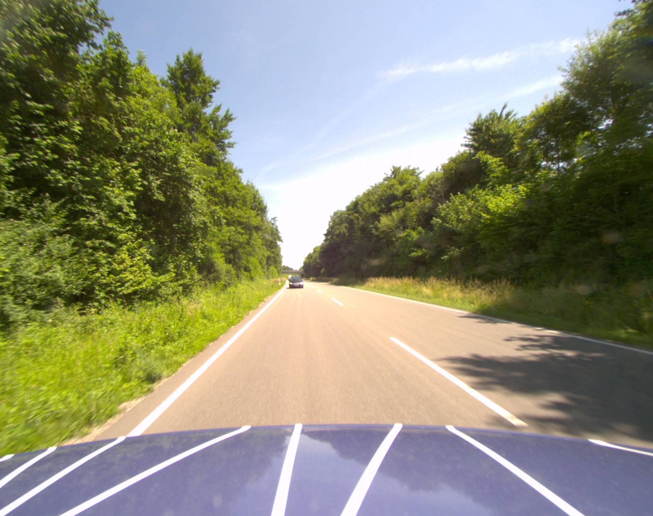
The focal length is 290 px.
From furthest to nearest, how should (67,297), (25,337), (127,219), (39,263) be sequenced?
1. (127,219)
2. (67,297)
3. (39,263)
4. (25,337)

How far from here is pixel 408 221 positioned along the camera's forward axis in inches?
1278

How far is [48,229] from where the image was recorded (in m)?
7.08

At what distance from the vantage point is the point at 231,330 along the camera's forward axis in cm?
907

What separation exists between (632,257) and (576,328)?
5.53 m

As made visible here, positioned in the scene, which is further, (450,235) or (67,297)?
(450,235)

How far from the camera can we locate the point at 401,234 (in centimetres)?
3417

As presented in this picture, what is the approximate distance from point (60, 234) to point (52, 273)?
1288 mm

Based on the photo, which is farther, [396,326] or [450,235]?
[450,235]

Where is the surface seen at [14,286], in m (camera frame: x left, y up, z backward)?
(7.01, -0.63, -5.91)

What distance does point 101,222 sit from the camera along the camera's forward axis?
26.5ft

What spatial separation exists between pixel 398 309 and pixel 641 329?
708 centimetres

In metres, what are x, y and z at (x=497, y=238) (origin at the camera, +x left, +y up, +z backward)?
(-9.69, 1.06, -18.10)

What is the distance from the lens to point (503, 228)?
17658 millimetres

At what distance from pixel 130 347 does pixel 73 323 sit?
12.7 ft

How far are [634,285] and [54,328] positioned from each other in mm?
17814

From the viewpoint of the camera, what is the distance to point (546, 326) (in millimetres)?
8540

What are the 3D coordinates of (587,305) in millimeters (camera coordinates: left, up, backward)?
(-7096, -1356, -8777)

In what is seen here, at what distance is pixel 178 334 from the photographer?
7102mm

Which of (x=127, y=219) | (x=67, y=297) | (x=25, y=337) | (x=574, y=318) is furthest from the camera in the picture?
(x=127, y=219)

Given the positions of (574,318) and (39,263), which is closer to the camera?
(39,263)

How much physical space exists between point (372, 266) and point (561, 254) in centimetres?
2649

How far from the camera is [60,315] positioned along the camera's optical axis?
7065 millimetres
